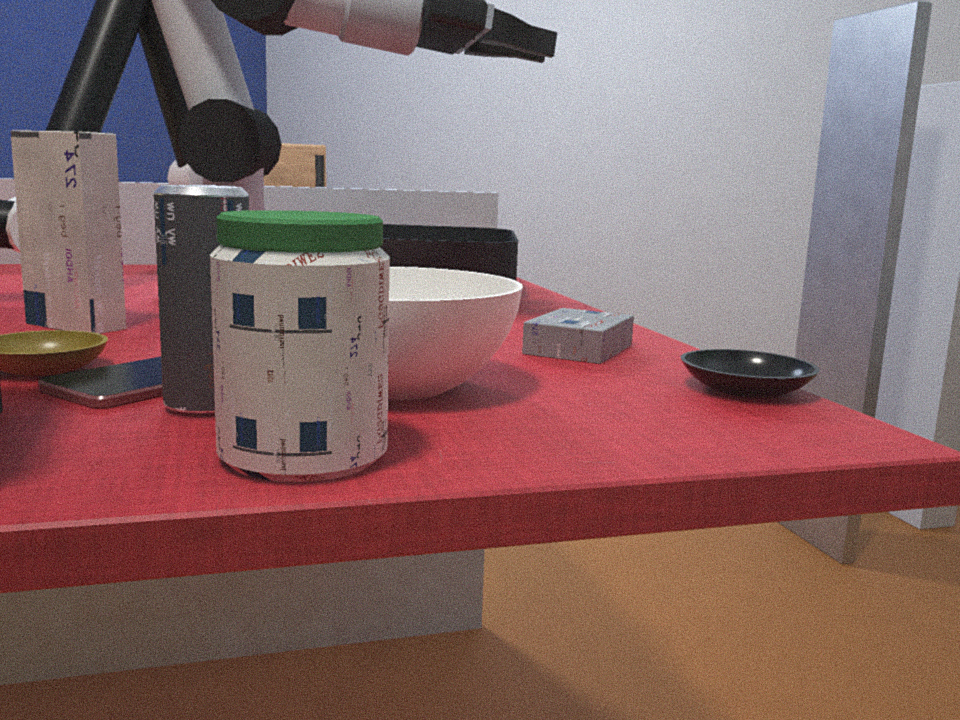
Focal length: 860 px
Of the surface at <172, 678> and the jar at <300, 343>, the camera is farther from the surface at <172, 678>.
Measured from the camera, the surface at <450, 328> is 52 cm away.
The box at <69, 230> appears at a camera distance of 72 cm.
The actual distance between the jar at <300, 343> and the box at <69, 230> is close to 43 cm.
